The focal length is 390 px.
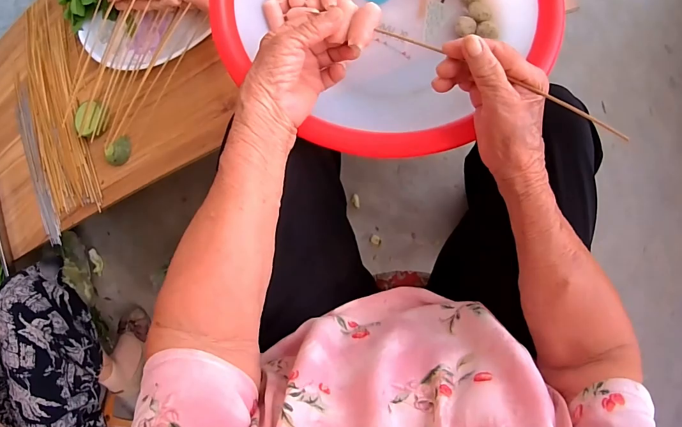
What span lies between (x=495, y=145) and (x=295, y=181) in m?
0.195

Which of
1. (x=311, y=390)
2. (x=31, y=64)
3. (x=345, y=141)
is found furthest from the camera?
(x=31, y=64)

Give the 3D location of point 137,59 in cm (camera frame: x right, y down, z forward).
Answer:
(-29.0, -22.4, 48.1)

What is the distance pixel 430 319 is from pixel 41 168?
67.5 cm

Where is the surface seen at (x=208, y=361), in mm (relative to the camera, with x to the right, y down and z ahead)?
(-91, 104, 250)

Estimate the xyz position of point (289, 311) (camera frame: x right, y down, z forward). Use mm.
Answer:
(-51, 99, 385)

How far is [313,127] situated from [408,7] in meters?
0.236

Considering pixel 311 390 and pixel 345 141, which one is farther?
pixel 345 141

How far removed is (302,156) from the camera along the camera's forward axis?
1.263 feet

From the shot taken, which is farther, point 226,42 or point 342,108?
point 342,108

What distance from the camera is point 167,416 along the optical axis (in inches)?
7.93

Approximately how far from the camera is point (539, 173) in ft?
0.916

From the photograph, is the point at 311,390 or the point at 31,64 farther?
the point at 31,64

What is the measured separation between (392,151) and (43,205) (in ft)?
2.015

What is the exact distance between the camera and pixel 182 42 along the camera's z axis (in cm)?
48.0

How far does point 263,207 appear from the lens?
0.309m

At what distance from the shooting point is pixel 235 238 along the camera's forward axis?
0.954 ft

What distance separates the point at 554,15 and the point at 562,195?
0.180 metres

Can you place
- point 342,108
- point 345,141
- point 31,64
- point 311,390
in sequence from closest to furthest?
1. point 311,390
2. point 345,141
3. point 342,108
4. point 31,64

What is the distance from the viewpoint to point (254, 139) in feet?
1.004

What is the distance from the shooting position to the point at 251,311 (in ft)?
0.988

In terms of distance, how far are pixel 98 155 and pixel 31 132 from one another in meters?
0.206

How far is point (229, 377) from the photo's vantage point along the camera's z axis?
0.811ft
